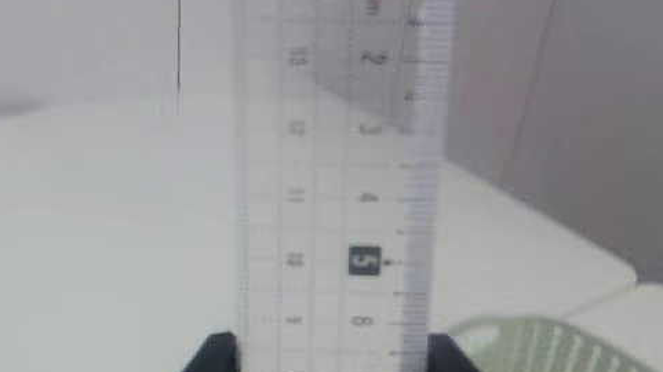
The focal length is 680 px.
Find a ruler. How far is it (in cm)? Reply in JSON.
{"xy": [337, 171], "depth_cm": 10.2}
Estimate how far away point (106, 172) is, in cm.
69.9
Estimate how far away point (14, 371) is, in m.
0.443
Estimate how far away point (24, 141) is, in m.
0.741
